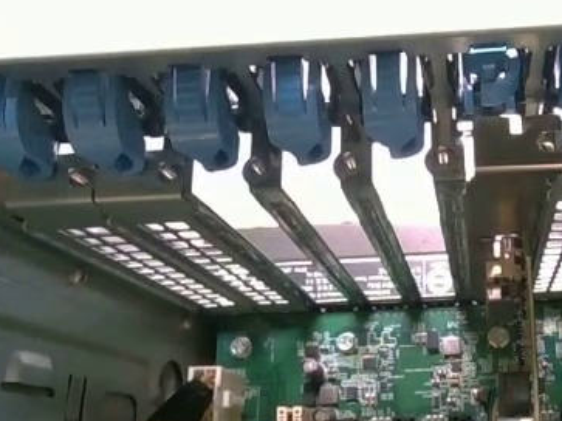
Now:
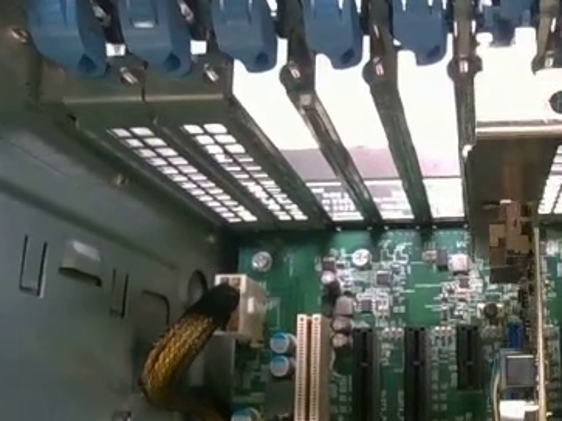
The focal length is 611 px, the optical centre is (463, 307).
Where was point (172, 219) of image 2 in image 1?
[141, 310]
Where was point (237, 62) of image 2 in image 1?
[195, 161]
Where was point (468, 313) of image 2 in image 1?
[461, 399]
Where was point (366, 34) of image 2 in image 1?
[335, 125]
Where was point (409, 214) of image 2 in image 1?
[396, 294]
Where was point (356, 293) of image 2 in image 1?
[341, 379]
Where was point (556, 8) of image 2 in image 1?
[543, 93]
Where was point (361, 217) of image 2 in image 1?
[345, 299]
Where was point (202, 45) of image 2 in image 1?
[158, 141]
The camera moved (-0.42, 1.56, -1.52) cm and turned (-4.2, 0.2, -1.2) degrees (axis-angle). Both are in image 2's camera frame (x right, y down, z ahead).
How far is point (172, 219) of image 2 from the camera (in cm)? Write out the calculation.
Match in image 1: (141, 310)
Lens distortion: small
Corrected for the turn = (141, 310) rotated by (4.2, -0.2, 1.2) degrees = (138, 258)
Parallax in y = 258 − 219 = 39 px
Pixels from centre = 258 − 307 = -49 px
Depth = (focal length × move down − pixels from centre × move ahead) ÷ parallax = (611 × 1.56 − (-49) × (-1.52)) ÷ 39 = (953.16 − 74.48) ÷ 39 = 878.68 ÷ 39 = 22.5 cm
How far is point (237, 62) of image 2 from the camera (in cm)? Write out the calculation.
Match in image 1: (195, 161)
Lens distortion: small
Corrected for the turn = (195, 161) rotated by (4.2, -0.2, 1.2) degrees = (190, 107)
Parallax in x = 190 − 237 = -47 px
Pixels from centre = 190 − 463 = -273 px
Depth = (focal length × move right − pixels from centre × move ahead) ÷ parallax = (611 × (-0.42) − (-273) × (-1.52)) ÷ (-47) = (-256.62 − 414.96) ÷ (-47) = -671.58 ÷ (-47) = 14.3 cm
